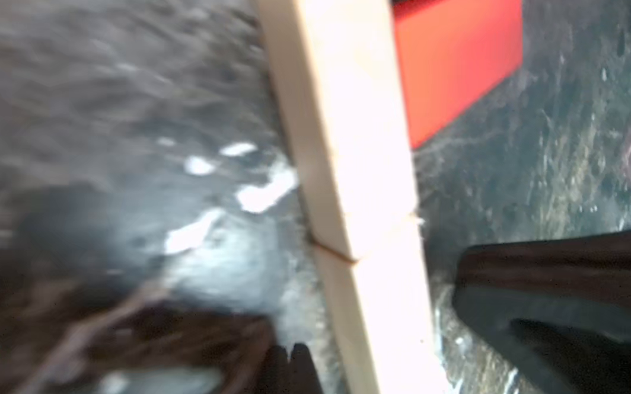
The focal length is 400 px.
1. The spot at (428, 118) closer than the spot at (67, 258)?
no
